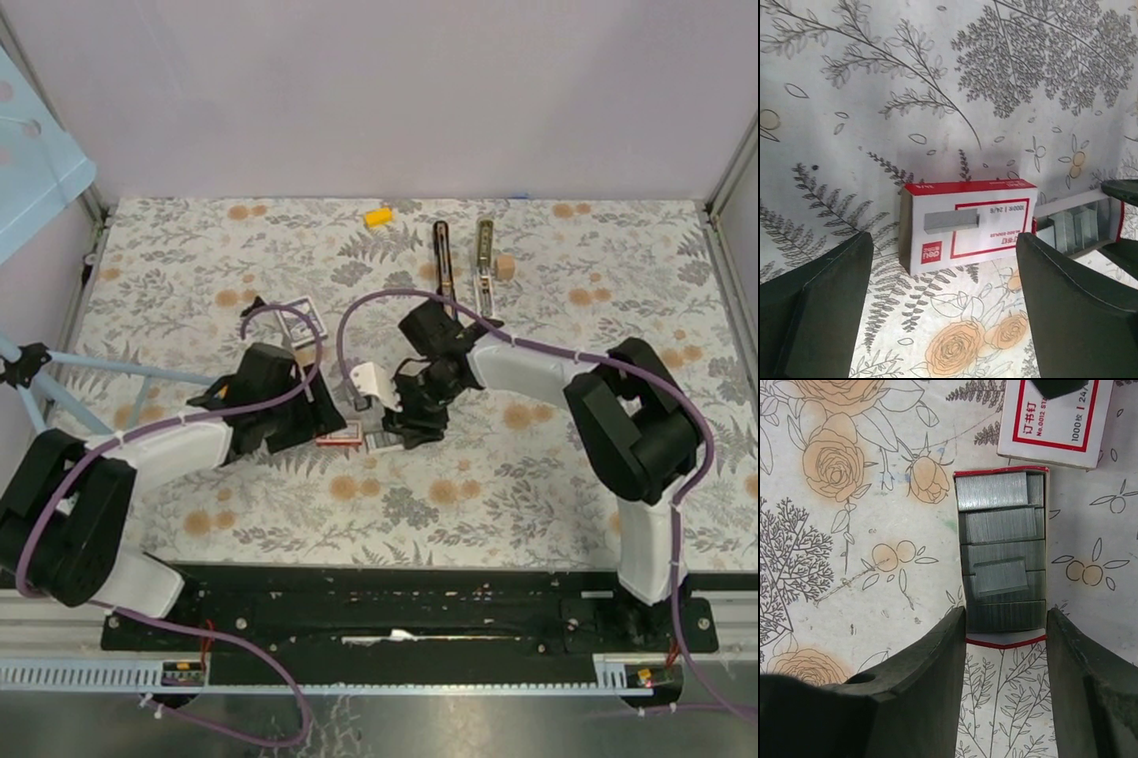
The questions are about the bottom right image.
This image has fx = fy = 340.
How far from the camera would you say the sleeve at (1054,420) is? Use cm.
11.7 centimeters.
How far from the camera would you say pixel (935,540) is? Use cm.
15.1 centimeters.
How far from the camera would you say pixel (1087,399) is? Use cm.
11.4 centimeters.
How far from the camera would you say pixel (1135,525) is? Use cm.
13.3 centimeters.
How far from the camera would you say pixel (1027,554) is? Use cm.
13.0 centimeters.
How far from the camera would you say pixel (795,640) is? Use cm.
17.6 centimeters.
